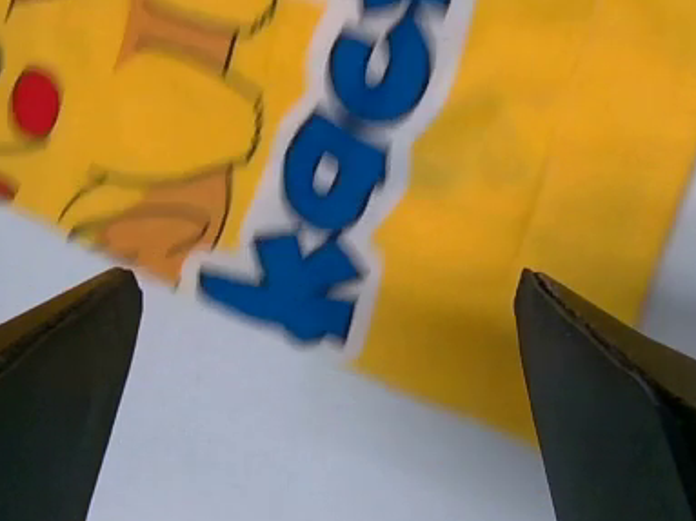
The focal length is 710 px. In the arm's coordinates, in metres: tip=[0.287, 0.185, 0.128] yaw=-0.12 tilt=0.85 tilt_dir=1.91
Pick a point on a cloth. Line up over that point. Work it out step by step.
Cloth: at (338, 46)
Spot straight below the gripper: (495, 212)
Error right in the picture ≈ -0.062 m
Error up in the picture ≈ 0.061 m
Picture right, in the arm's axes = (cos(yaw), sin(yaw)) = (cos(-0.12), sin(-0.12)) = (0.993, -0.120)
Picture up, in the arm's axes = (-sin(yaw), cos(yaw)) = (0.120, 0.993)
Move = error right × picture right + error up × picture up = -0.062 × (0.993, -0.120) + 0.061 × (0.120, 0.993) = (-0.054, 0.068) m
New position = tip + move = (0.287, 0.185) + (-0.054, 0.068) = (0.233, 0.253) m
Length of the move = √((-0.054)² + 0.068²) = 0.087 m
Lined up already (within 0.02 m)? 0.087 ≥ 0.02, so no
